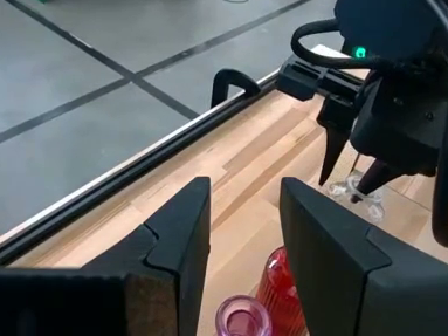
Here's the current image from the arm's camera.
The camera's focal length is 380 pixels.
the ribbed red vase distance along gripper axis	12.7 centimeters.
